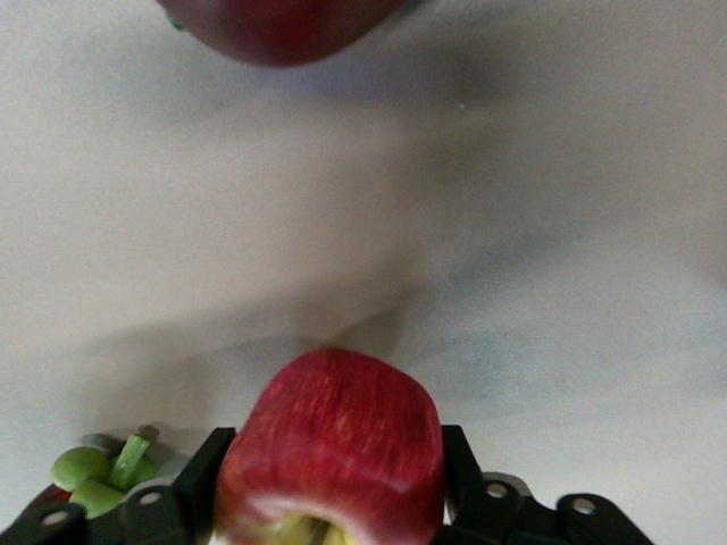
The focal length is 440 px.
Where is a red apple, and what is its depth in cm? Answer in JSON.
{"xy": [336, 459], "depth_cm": 11.1}
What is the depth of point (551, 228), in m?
0.139
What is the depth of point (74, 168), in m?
0.127
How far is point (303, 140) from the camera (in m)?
0.123
